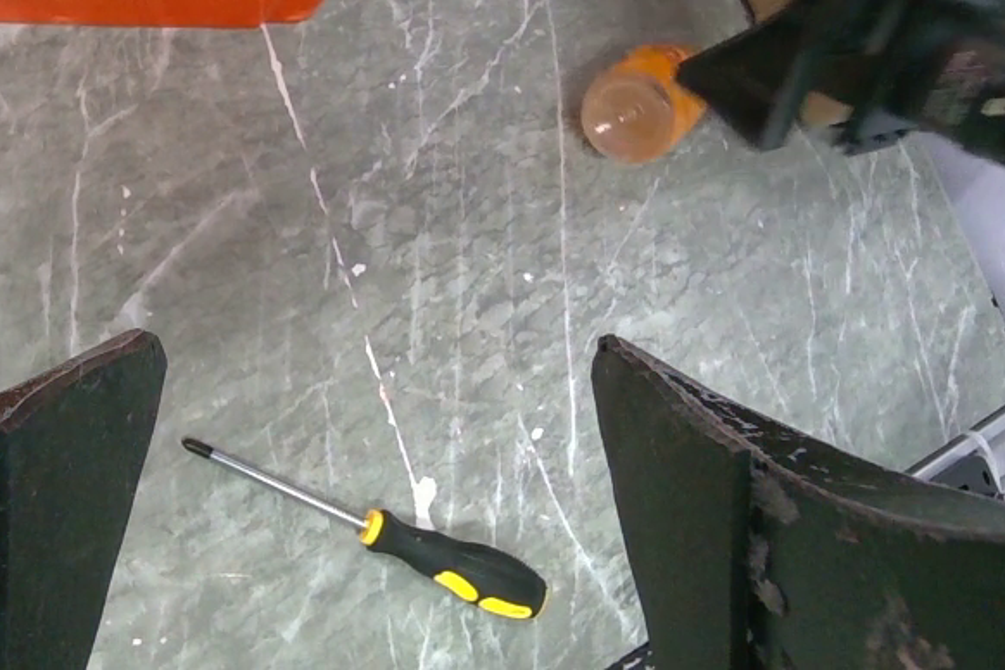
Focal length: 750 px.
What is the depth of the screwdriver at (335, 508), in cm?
37.5
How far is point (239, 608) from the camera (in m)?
0.346
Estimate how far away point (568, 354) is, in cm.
46.1
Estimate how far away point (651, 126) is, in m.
0.478
